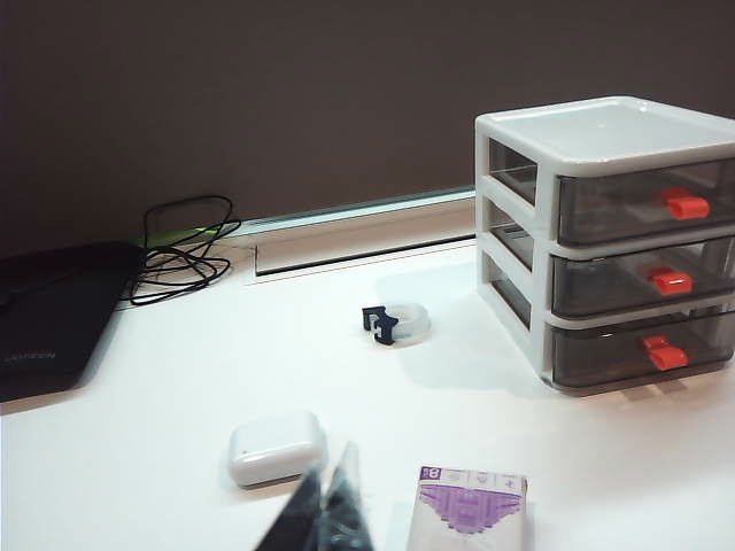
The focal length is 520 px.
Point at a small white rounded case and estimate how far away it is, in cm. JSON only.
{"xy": [277, 449], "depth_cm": 30.3}
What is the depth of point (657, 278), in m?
0.321
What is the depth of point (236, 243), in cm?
64.6
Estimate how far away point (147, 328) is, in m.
0.482
